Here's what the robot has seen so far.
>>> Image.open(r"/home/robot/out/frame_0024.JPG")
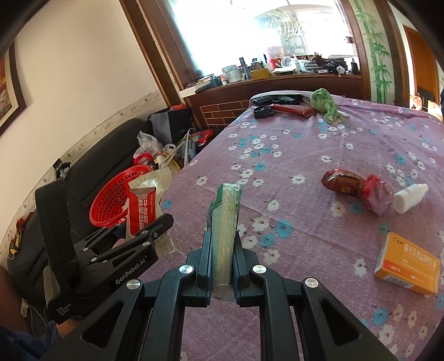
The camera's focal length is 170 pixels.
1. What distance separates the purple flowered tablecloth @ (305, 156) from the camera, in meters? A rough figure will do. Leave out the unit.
0.29
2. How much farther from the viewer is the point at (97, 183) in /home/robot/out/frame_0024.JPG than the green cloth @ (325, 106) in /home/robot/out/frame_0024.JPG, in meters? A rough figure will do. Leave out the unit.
0.60
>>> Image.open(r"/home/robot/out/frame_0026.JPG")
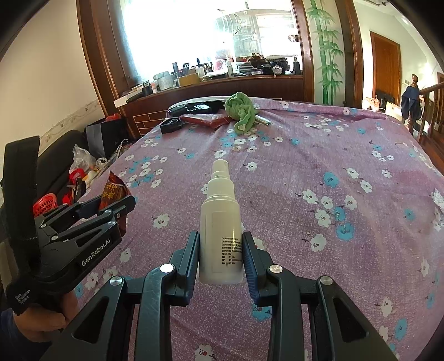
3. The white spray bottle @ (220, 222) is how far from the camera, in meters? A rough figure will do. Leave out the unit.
0.11
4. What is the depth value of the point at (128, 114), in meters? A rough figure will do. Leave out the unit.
1.02
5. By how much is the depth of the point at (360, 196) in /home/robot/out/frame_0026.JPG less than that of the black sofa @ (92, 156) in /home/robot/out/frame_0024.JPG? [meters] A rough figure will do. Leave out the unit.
0.81
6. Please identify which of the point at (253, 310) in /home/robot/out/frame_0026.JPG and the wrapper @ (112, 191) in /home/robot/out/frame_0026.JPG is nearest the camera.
point at (253, 310) in /home/robot/out/frame_0026.JPG
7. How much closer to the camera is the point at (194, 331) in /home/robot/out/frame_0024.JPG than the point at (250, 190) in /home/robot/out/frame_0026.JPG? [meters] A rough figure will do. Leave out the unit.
0.09
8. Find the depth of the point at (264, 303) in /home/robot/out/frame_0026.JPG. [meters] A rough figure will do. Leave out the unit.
0.06
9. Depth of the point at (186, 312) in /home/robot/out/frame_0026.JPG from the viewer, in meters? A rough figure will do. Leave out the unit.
0.13
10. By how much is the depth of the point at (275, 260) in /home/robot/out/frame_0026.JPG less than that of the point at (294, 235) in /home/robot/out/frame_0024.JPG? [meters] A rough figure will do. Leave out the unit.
0.04
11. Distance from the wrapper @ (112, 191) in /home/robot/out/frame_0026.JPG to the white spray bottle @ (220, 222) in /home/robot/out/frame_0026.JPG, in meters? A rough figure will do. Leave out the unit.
0.14
